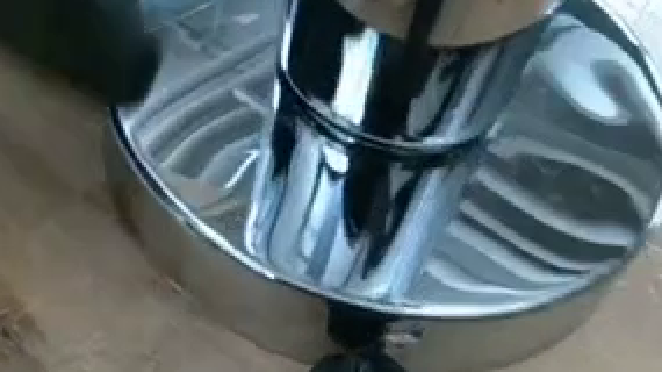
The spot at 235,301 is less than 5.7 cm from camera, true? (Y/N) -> N
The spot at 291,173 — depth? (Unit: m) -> 0.119 m
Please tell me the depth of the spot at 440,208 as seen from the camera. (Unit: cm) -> 12.0 cm
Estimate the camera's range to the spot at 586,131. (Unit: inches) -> 5.3 in
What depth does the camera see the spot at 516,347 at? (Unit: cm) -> 11.7 cm
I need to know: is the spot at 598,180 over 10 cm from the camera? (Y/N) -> Y
